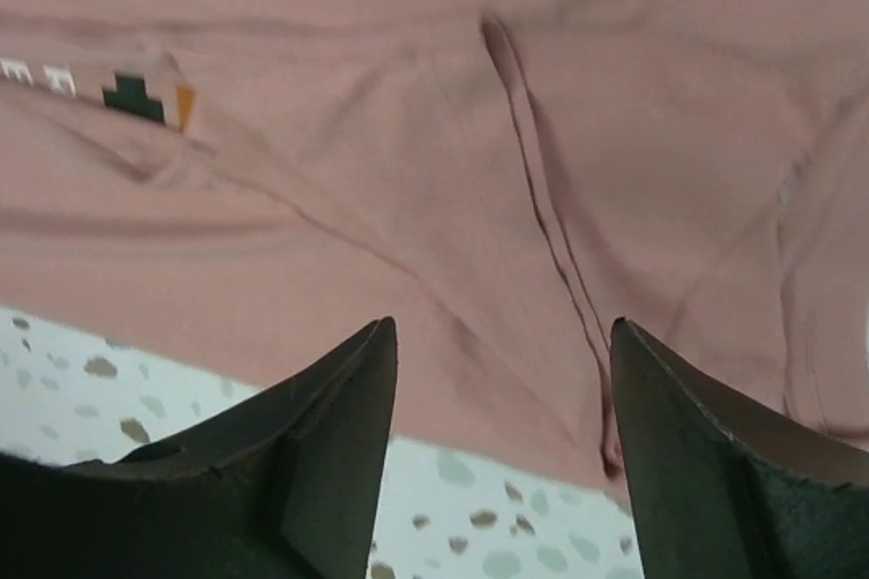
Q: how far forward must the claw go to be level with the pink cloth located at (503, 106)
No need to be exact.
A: 9 centimeters
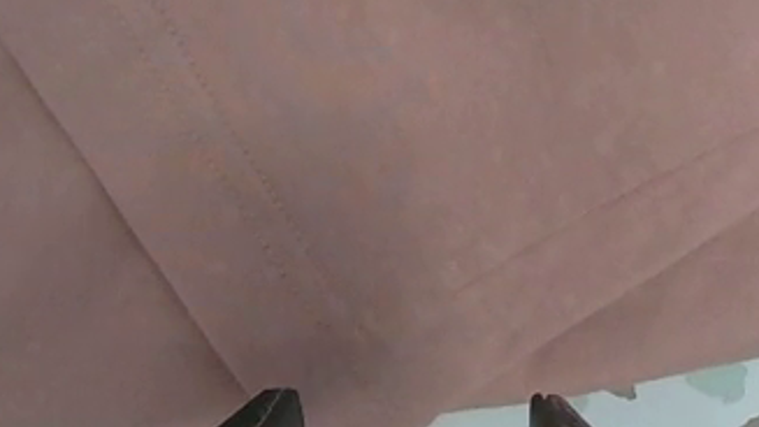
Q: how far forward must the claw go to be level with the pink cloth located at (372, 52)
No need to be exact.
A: 7 centimeters
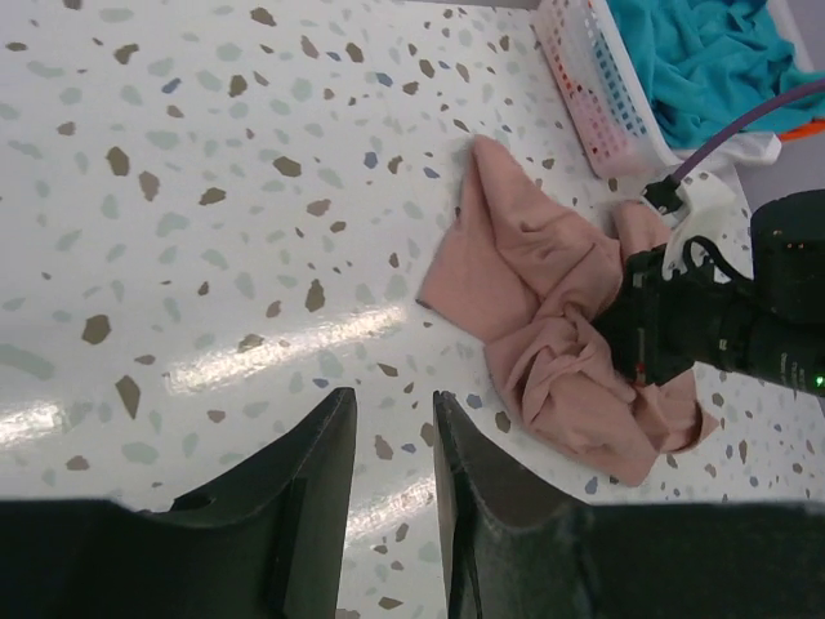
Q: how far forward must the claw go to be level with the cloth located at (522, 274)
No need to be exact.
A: 25 centimeters
